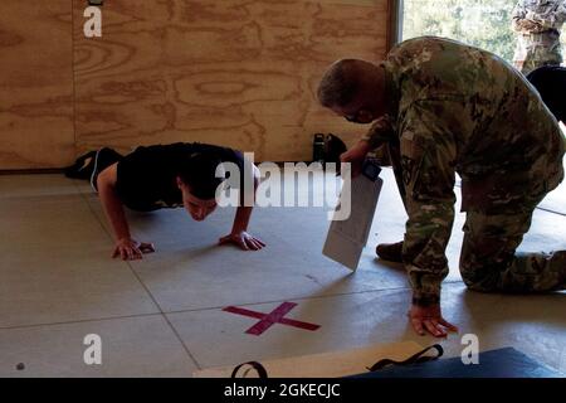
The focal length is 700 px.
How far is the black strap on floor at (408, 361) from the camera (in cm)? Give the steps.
Edges: (368, 370), (443, 349)
True size ≈ 18.2 cm
Size in the image = sqrt((443 - 368)^2 + (370 - 349)^2) = 78 px
Depth = focal length * true size / size in the image = 700 * 18.2 / 78 = 163.3 cm
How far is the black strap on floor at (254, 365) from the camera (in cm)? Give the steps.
Edges: (231, 373), (267, 372)
True size ≈ 8.0 cm
Size in the image = sqrt((267 - 231)^2 + (373 - 372)^2) = 36 px
Depth = focal length * true size / size in the image = 700 * 8.0 / 36 = 155.6 cm
